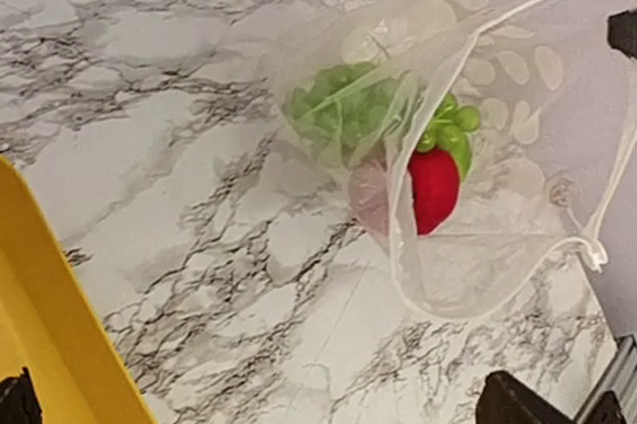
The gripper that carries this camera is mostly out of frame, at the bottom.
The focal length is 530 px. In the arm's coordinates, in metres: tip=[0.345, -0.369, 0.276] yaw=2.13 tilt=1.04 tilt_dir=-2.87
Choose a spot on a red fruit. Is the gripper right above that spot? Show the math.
Red fruit: at (435, 173)
Going straight down, the gripper lands at: (83, 412)
Error right in the image ≈ 0.188 m
Error up in the image ≈ 0.146 m
Image right, in the arm's axes = (cos(yaw), sin(yaw)) = (cos(2.13), sin(2.13)) = (-0.531, 0.848)
Image up, in the arm's axes = (-sin(yaw), cos(yaw)) = (-0.848, -0.531)
Move = error right * image right + error up * image up = 0.188 * (-0.531, 0.848) + 0.146 * (-0.848, -0.531) = (-0.224, 0.082) m
New position = tip + move = (0.345, -0.369) + (-0.224, 0.082) = (0.121, -0.287) m
Distance to move = sqrt((-0.224)^2 + 0.082^2) = 0.239 m
Lined up (within 0.02 m)? 0.239 >= 0.02, so no
